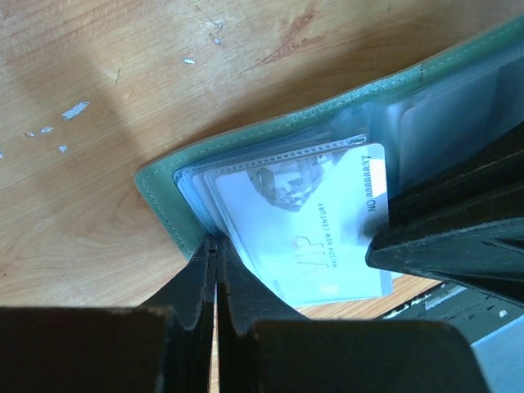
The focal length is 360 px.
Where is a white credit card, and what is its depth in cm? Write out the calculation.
Position in the image: (303, 202)
Edge pixels: (230, 235), (387, 219)
Size in pixels = sqrt((387 - 230)^2 + (235 - 219)^2) = 158 px
Physical size ≈ 5.7 cm
Distance from the camera = focal length * physical size / size in pixels = 360 * 5.7 / 158 = 13.0 cm
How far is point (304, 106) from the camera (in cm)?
13.2
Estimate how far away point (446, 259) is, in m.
0.11
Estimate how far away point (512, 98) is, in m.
0.12
